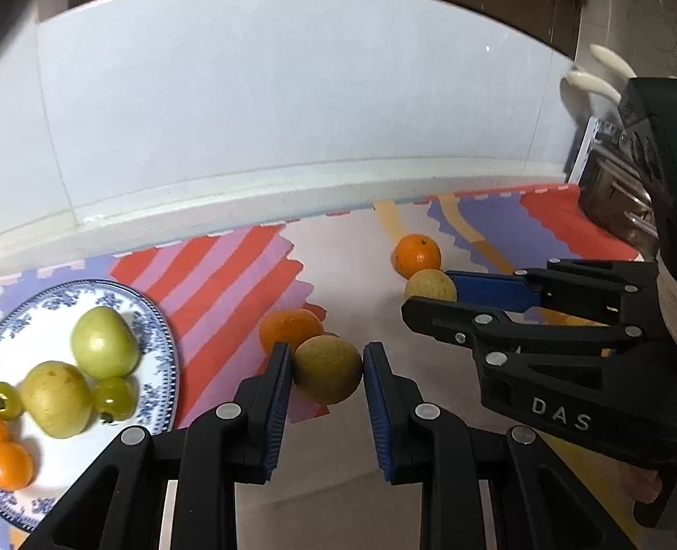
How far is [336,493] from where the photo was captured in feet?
0.473

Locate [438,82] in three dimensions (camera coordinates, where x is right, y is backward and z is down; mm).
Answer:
(108, -285, -202)

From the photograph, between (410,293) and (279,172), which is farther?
(279,172)

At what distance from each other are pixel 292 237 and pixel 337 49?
18.1 cm

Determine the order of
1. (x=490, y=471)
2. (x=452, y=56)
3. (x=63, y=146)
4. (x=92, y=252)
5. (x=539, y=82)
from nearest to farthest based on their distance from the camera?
(x=490, y=471)
(x=63, y=146)
(x=92, y=252)
(x=452, y=56)
(x=539, y=82)

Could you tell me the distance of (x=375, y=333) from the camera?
23.1cm

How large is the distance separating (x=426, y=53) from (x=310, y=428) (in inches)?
13.32

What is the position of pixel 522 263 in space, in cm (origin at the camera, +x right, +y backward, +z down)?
(20.1, -31.0, -1.2)

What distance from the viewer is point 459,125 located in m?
0.331

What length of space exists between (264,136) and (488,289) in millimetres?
224

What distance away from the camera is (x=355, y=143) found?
30.5cm

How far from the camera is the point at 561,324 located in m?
0.216

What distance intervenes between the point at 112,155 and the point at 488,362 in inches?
11.90

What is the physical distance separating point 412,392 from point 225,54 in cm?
26.4

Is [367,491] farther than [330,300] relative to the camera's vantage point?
No

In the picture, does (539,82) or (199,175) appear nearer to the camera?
(199,175)

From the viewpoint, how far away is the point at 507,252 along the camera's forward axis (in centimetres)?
32.2

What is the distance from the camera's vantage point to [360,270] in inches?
10.98

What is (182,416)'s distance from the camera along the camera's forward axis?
0.545 feet

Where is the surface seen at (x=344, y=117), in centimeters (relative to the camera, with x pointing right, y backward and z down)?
(0.7, -28.1, -14.9)

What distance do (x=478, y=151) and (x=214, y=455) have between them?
0.421m

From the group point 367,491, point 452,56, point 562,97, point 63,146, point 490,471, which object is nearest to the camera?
point 490,471

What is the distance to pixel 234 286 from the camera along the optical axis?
253 millimetres
